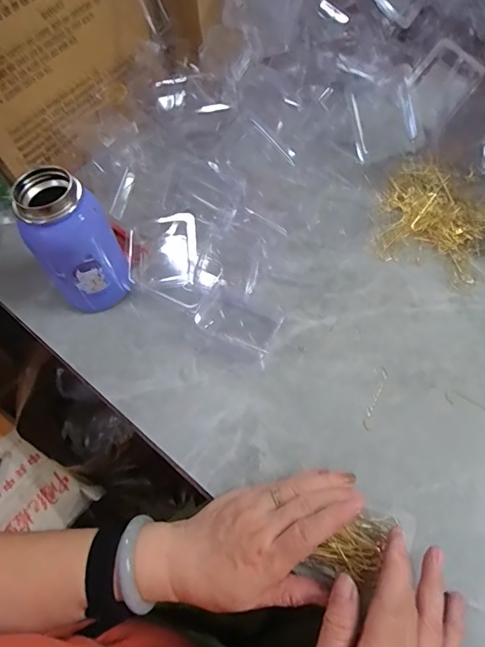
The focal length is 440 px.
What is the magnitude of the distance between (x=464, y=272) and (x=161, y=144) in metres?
0.40

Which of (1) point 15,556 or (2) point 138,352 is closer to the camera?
(1) point 15,556

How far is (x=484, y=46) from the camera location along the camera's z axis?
23.00 inches

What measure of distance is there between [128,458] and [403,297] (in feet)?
1.64

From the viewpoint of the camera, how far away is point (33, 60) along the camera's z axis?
19.15 inches

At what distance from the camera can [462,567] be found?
33.0cm

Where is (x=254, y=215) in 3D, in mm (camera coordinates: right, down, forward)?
(14, -124, 508)

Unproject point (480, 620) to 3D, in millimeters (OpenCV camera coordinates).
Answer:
(168, 210, 313)

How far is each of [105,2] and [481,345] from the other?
22.11 inches

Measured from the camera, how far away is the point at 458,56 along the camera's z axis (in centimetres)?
56.0

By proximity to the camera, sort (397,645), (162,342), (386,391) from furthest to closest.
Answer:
(162,342) > (386,391) > (397,645)

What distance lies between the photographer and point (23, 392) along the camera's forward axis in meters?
0.71

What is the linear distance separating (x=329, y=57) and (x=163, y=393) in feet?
1.57

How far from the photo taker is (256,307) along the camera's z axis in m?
0.46

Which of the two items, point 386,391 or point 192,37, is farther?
point 192,37

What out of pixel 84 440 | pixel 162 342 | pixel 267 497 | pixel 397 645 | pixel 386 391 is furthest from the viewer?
pixel 84 440

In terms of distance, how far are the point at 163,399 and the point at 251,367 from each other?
88 millimetres

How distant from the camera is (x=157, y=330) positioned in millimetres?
450

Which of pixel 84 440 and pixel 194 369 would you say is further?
pixel 84 440

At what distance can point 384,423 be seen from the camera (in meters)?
0.39

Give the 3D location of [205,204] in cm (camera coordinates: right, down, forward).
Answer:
(-4.5, -14.3, 53.2)

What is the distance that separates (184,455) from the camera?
0.39 m

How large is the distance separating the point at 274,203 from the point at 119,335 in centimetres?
23.5
